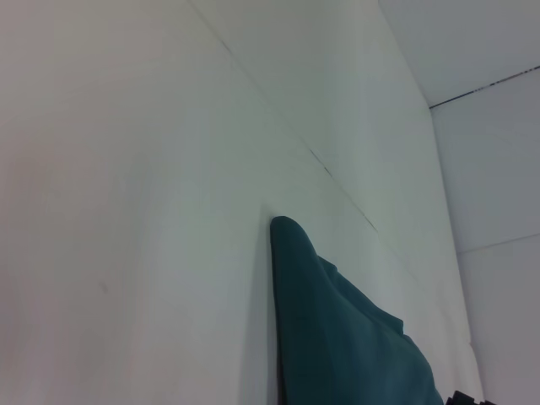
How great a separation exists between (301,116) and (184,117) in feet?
0.644

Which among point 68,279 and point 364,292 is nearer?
point 68,279

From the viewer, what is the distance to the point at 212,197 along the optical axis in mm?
316

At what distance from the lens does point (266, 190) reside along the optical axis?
0.382m

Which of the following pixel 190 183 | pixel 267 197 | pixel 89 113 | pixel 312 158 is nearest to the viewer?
pixel 89 113

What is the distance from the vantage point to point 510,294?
0.891m

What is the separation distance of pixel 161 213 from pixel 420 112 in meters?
0.895

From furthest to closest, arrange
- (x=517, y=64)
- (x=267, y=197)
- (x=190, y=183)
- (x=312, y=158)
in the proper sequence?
(x=517, y=64), (x=312, y=158), (x=267, y=197), (x=190, y=183)

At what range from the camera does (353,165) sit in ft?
1.925

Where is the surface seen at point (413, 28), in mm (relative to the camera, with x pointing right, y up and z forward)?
(289, 346, 1008)

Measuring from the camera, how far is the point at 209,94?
1.147 ft

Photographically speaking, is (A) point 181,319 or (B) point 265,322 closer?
(A) point 181,319

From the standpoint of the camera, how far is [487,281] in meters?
0.925

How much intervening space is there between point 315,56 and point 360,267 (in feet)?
0.789

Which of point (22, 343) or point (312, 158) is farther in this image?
point (312, 158)

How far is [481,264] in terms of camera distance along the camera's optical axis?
0.945 metres

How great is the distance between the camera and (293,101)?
1.574 feet

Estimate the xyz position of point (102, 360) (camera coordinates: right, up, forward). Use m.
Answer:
(-0.066, -0.064, 0.214)

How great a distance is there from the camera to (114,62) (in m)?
0.273

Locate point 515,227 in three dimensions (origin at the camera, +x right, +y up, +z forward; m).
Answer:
(0.453, -0.039, 0.937)

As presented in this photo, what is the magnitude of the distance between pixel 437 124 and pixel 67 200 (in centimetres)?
103.6

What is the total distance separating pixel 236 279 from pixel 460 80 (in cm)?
94.8

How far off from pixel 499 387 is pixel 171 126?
0.769 meters
